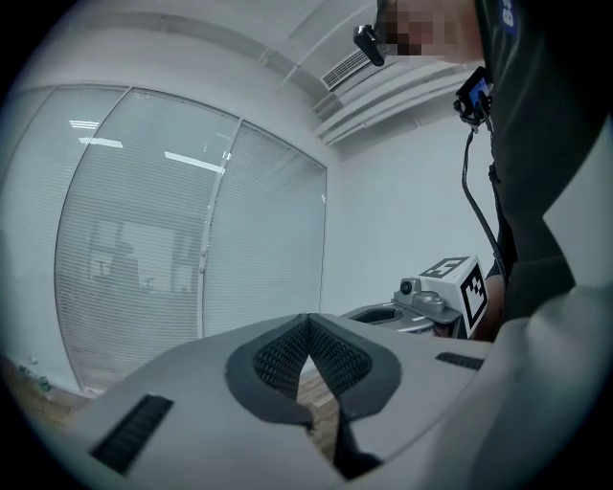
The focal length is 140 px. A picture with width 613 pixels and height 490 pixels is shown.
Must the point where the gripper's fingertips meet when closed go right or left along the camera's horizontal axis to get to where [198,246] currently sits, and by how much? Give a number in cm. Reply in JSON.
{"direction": "left", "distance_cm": 73.3}

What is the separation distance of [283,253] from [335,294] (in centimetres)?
76.7

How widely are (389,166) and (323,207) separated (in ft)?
2.77

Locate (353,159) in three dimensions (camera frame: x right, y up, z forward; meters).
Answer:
(0.565, 1.051, 1.576)

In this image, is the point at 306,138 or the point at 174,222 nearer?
the point at 174,222

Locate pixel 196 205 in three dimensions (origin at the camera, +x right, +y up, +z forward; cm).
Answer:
(-75.0, 27.1, 82.5)

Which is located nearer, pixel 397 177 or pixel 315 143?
pixel 397 177

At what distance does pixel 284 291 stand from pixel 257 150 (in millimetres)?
1263

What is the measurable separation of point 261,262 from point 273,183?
68.8 centimetres

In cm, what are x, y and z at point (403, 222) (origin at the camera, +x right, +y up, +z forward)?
(87.6, 20.7, 117.4)

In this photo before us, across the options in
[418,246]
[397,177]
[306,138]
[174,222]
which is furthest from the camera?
[306,138]

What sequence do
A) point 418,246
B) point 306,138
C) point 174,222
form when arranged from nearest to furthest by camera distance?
point 174,222
point 418,246
point 306,138

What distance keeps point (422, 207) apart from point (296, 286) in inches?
53.84

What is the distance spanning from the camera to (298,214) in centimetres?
134.8

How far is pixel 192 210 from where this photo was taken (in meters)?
0.81

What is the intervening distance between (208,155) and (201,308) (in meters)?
1.10

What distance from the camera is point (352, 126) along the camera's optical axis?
1.32 m

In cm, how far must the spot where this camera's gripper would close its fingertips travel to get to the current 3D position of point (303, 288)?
131.5

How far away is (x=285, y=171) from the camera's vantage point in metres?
1.27

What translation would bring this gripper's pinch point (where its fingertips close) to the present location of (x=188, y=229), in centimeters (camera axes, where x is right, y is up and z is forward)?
(-79.1, 15.8, 68.1)

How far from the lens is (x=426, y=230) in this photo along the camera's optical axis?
3.400ft

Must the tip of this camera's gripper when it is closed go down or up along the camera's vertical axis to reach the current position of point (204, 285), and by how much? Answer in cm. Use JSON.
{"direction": "down", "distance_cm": 22.3}

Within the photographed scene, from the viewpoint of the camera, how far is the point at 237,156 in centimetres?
98.3

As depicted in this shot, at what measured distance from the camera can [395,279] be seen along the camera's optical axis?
116.1 cm

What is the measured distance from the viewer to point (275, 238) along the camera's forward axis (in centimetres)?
119.7

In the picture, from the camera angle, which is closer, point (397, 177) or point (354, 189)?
point (397, 177)

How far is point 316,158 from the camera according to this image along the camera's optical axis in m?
1.48
